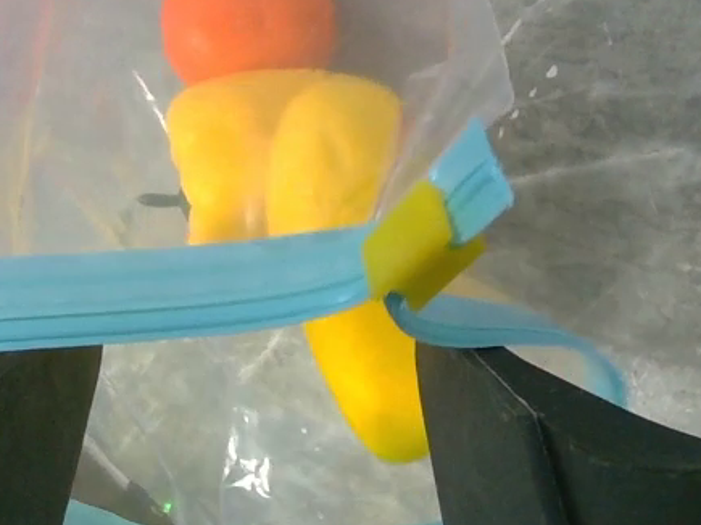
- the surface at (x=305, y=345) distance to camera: 356 mm.
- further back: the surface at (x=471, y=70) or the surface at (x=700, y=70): The surface at (x=471, y=70).
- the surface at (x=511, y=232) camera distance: 288 mm.
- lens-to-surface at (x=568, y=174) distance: 273 mm.
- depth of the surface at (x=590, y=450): 72 mm.
